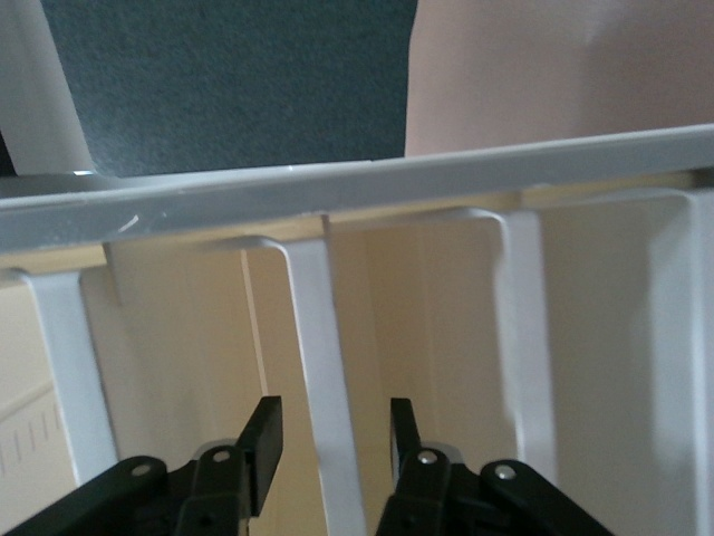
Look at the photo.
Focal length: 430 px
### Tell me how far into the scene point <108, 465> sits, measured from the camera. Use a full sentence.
The range from the camera to point <108, 465> is 120 millimeters.

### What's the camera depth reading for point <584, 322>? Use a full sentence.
Point <584, 322> has a depth from the camera of 202 millimeters.

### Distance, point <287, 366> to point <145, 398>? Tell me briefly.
Straight-line distance, point <287, 366> to point <145, 398>: 86 millimeters.

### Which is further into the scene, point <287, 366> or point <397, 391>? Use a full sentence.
Between point <397, 391> and point <287, 366>, the one that lies farther from the camera is point <397, 391>.

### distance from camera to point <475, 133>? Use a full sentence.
Point <475, 133> lies at roughly 370 millimeters from the camera.

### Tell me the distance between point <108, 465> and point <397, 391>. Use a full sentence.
Point <108, 465> and point <397, 391> sit about 168 millimeters from each other.

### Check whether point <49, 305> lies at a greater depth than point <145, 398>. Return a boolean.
False

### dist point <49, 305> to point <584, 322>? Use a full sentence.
As the crow flies, point <49, 305> to point <584, 322> is 208 millimeters.

